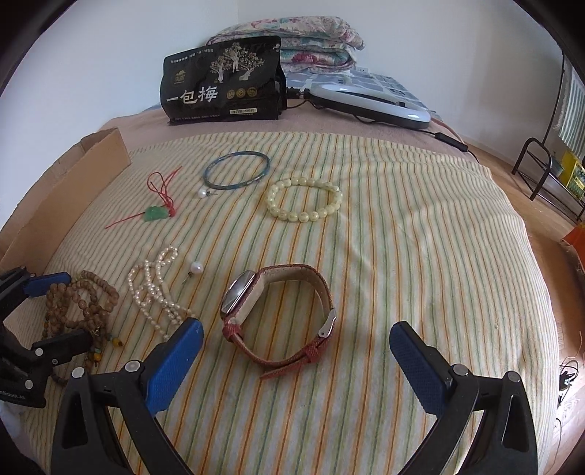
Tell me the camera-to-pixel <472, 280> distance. 14 cm
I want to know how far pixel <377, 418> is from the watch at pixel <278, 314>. 8 cm
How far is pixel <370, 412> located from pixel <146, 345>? 14 cm
